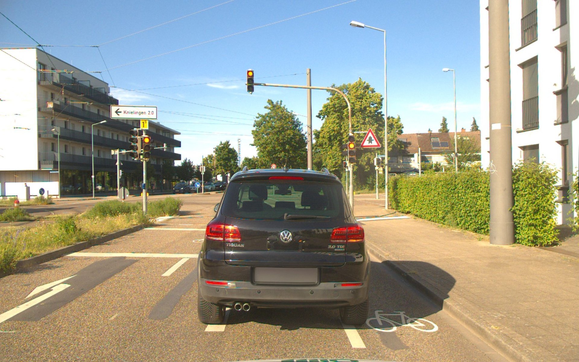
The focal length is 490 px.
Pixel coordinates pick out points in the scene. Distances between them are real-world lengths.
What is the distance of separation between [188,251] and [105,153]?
6932 cm

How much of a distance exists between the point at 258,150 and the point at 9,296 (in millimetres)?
61790

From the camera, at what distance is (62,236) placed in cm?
1112

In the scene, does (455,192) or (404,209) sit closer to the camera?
(455,192)

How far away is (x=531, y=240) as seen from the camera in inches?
422

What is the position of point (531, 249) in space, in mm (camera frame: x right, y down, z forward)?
(4851, 1387, 9958)

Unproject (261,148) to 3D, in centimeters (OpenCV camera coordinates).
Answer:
(-463, -393, 6786)

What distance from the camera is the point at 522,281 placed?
22.6 feet

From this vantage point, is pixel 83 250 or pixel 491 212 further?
pixel 491 212

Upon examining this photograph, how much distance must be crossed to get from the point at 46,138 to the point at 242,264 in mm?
58554

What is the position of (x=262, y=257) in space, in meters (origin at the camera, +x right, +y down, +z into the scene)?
(-0.29, 0.71, 4.53)

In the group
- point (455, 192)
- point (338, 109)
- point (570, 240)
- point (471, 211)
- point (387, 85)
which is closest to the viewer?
point (570, 240)

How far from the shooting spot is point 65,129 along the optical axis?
61.7 m

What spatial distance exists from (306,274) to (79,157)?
222ft

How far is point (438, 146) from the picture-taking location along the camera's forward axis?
72.4 m

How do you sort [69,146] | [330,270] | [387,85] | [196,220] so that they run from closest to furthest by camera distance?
[330,270]
[196,220]
[387,85]
[69,146]

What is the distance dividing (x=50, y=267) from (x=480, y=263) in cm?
747

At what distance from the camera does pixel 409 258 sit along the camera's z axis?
929cm

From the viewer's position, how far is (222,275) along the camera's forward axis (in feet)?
15.5

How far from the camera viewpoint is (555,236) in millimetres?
10536

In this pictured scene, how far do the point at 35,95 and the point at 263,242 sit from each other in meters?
59.4

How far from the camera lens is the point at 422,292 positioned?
7048 mm
